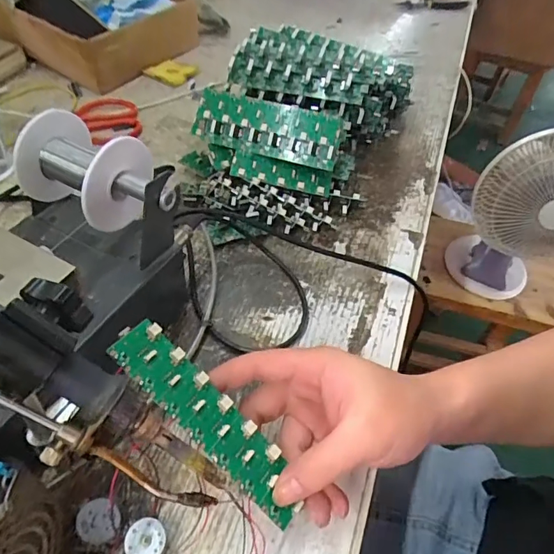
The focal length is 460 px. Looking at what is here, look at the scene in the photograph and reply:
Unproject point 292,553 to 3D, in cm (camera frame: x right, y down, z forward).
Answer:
(0.9, 16.5, 27.6)

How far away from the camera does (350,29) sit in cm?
80.0

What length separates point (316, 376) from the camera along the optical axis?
278 millimetres

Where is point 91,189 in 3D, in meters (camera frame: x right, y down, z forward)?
(-0.118, -0.056, 0.295)

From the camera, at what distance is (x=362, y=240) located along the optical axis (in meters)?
0.454

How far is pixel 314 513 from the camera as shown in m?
0.264

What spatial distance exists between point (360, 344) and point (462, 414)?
104 millimetres

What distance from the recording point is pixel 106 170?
11.69 inches

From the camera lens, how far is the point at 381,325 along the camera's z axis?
0.390 m

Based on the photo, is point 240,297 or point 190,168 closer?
point 240,297

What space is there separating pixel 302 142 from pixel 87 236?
0.216 m

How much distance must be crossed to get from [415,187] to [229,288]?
0.247m

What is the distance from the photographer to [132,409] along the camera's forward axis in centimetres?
20.0

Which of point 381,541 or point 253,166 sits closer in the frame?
point 381,541

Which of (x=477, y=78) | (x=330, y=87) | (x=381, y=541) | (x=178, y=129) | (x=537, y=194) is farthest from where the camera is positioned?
(x=477, y=78)

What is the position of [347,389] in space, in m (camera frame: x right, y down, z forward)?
(0.041, 0.065, 0.269)

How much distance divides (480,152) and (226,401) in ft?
5.687

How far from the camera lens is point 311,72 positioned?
1.416ft

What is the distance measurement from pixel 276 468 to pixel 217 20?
2.147ft

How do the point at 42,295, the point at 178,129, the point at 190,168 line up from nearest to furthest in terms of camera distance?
the point at 42,295
the point at 190,168
the point at 178,129

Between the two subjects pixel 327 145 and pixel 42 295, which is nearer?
pixel 42 295

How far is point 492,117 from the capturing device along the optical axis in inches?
65.89

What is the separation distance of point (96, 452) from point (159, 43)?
681 millimetres
